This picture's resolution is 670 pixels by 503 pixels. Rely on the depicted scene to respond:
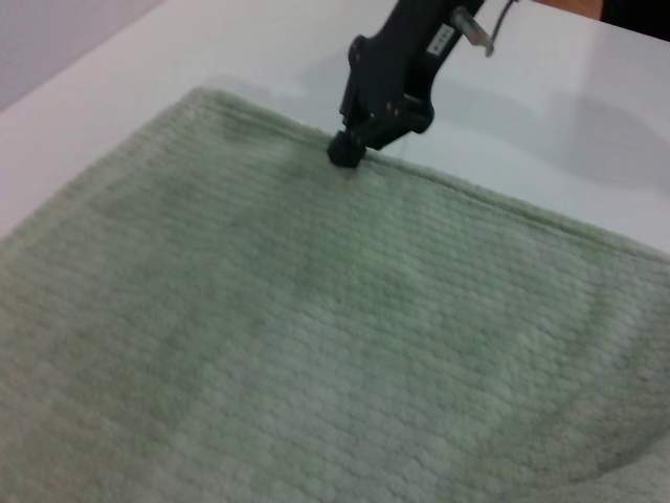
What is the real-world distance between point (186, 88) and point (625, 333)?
0.337 m

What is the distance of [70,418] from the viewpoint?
28.0 centimetres

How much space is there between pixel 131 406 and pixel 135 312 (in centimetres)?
5.1

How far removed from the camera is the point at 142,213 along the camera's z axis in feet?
1.208

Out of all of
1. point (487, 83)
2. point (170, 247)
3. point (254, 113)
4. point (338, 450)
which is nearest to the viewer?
point (338, 450)

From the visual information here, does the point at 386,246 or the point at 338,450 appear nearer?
the point at 338,450

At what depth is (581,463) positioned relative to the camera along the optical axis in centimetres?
30.3

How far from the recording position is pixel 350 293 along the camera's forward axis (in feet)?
1.143

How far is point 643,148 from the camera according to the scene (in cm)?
50.3

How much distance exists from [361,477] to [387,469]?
0.042 ft

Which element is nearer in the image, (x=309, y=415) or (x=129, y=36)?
(x=309, y=415)

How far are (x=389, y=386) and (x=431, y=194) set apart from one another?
0.493 feet

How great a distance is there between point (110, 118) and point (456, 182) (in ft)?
0.778

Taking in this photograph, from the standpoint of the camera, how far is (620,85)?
570mm

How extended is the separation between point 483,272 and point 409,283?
0.047 metres

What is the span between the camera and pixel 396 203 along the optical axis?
406 mm

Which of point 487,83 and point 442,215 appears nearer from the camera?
point 442,215

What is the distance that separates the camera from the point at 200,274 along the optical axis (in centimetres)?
34.1

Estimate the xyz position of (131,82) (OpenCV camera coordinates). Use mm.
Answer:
(-143, -126, 468)

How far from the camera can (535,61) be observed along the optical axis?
58.1cm

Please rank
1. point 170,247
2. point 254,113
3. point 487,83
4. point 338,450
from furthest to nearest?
point 487,83
point 254,113
point 170,247
point 338,450

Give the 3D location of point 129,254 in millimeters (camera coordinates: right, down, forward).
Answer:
(-107, 0, 345)

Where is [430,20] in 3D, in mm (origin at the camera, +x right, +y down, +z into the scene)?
(53, -121, 332)
